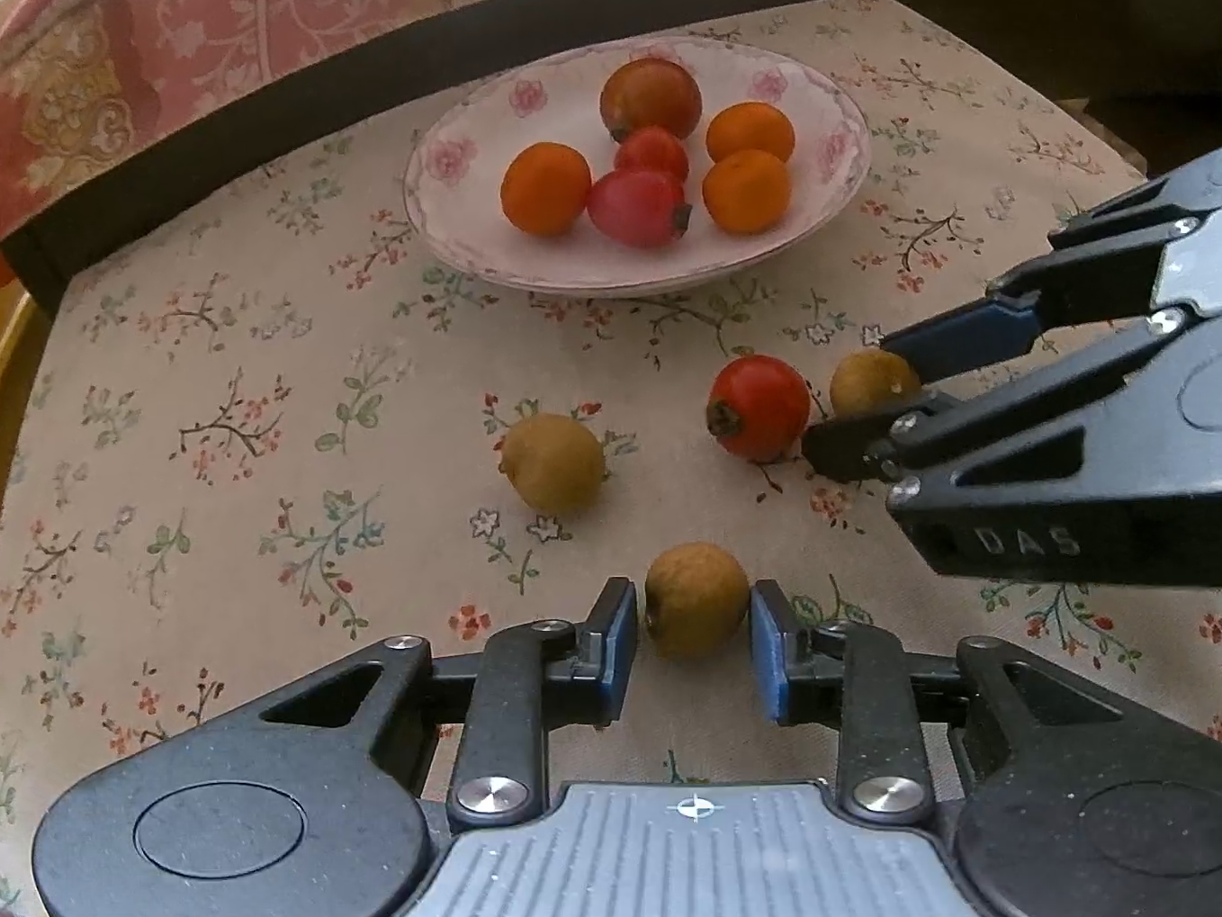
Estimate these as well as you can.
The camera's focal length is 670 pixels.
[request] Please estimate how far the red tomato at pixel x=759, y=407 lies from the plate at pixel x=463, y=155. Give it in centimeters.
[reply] About 18.2 cm
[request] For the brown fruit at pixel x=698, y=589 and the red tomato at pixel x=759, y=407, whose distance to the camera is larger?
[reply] The red tomato
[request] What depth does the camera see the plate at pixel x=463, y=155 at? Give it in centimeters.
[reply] About 25.9 cm
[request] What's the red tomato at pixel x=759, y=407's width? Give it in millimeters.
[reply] About 28 mm
